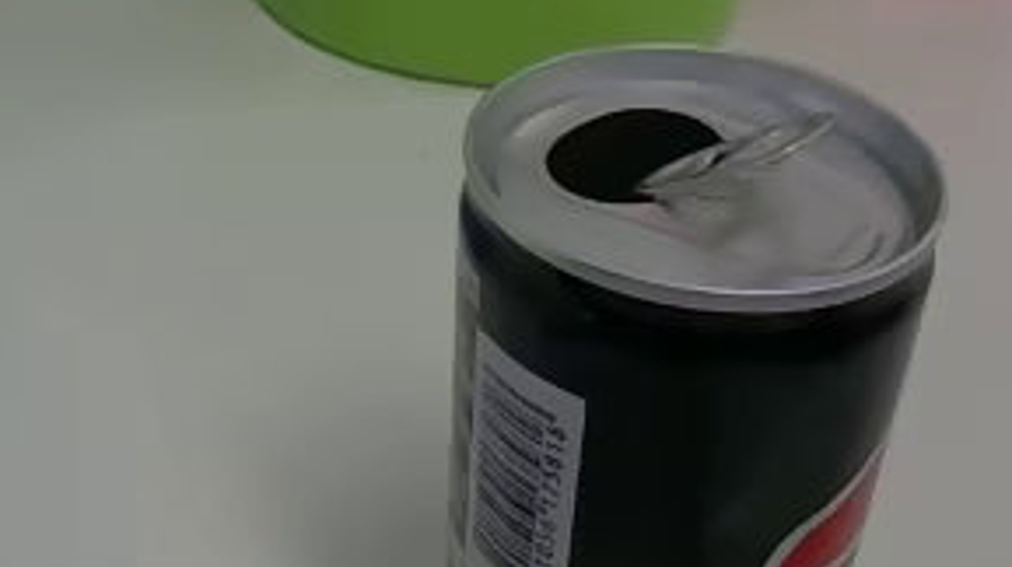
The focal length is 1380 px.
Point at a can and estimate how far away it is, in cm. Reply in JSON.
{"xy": [684, 348], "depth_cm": 13.3}
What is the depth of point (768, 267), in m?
0.14
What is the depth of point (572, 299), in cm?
13.4
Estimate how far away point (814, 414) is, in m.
0.14
